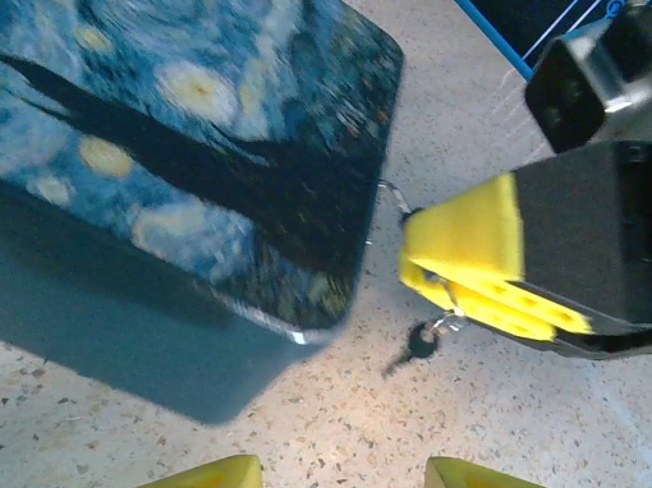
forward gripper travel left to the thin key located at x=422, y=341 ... 0.141 meters.
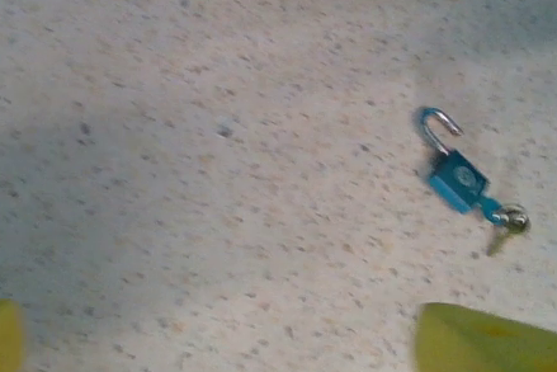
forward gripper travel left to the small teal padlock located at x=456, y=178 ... 0.143 meters.
